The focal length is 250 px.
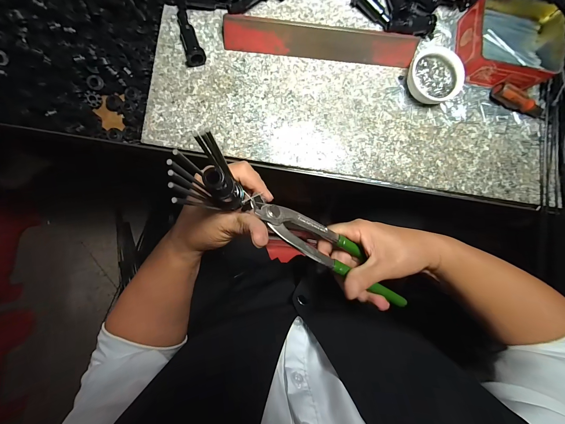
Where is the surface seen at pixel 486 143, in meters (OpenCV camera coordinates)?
(0.303, -0.102, 0.373)

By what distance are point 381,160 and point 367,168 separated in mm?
25

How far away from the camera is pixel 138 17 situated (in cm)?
32.4

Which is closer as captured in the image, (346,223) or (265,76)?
(346,223)

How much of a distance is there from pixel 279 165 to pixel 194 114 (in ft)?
0.424

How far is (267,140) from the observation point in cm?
33.7

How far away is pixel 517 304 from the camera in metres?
0.262

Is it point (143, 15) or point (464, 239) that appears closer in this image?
point (143, 15)

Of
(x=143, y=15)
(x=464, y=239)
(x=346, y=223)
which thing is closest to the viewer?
(x=346, y=223)

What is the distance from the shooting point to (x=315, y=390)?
214 mm

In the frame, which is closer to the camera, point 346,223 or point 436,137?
point 346,223

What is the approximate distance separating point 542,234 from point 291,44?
1.518 feet

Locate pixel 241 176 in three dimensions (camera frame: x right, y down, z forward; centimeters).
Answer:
(-3.6, -3.1, 21.8)

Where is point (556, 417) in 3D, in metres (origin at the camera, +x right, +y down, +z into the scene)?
(0.208, 0.156, 0.191)

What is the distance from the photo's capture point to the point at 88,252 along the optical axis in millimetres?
1085

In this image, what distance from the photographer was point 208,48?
1.102ft

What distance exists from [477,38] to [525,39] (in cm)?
11.1

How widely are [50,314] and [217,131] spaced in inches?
48.69

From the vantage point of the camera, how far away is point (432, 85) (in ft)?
1.169

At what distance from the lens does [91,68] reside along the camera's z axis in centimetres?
32.2

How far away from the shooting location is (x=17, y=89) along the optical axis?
0.299 m

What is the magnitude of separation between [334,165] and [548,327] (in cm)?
28.5

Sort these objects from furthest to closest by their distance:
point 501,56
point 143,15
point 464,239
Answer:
point 464,239
point 501,56
point 143,15
